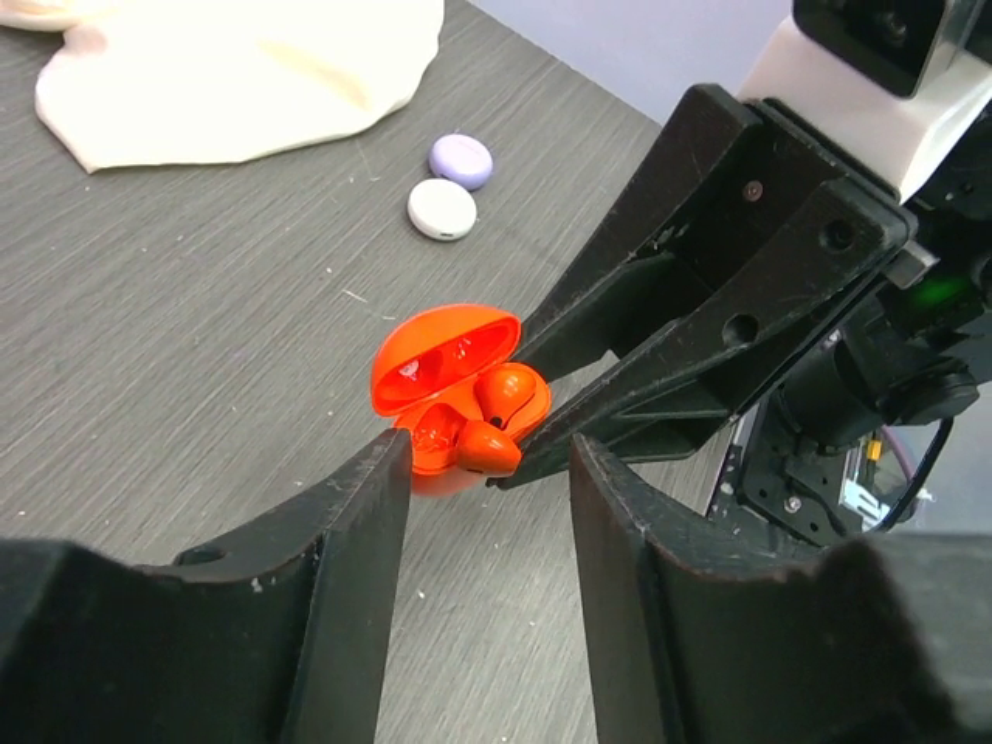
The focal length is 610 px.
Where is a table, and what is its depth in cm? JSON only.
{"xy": [186, 358], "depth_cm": 33.4}
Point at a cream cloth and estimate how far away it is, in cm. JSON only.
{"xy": [234, 78], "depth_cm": 41.0}
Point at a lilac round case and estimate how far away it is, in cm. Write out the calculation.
Location: (462, 160)
Opposite edges: (433, 147), (491, 173)
Size in pixels = √((491 − 433)² + (173 − 147)²) = 64 px
Physical size ≈ 4.8 cm
Distance from the camera = focal length × physical size ÷ size in pixels = 610 × 4.8 ÷ 64 = 45.8 cm
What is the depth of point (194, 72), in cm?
40.0
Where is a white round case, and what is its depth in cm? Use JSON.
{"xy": [442, 210], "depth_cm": 42.7}
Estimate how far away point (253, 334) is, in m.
0.354
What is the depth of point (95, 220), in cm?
36.0
